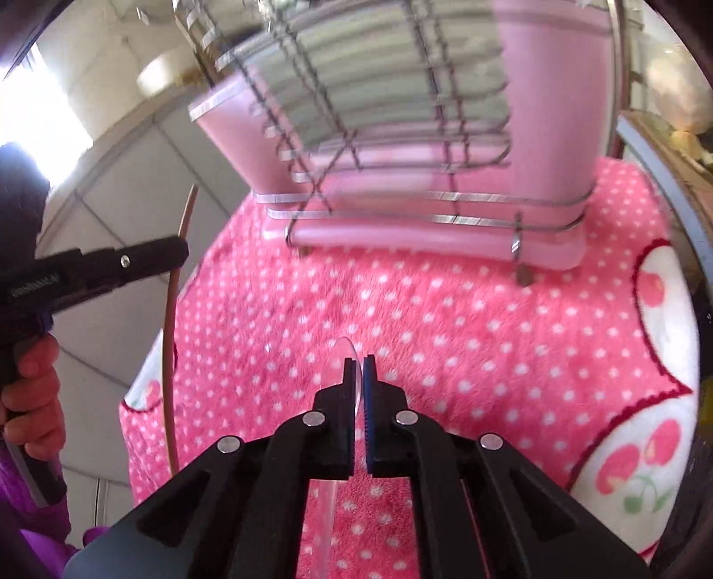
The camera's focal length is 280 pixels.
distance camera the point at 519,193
5.1 inches
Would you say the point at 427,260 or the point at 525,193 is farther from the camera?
the point at 427,260
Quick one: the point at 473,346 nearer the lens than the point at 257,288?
yes
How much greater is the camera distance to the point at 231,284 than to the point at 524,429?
6.0 inches
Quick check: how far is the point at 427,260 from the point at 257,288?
6.2 inches
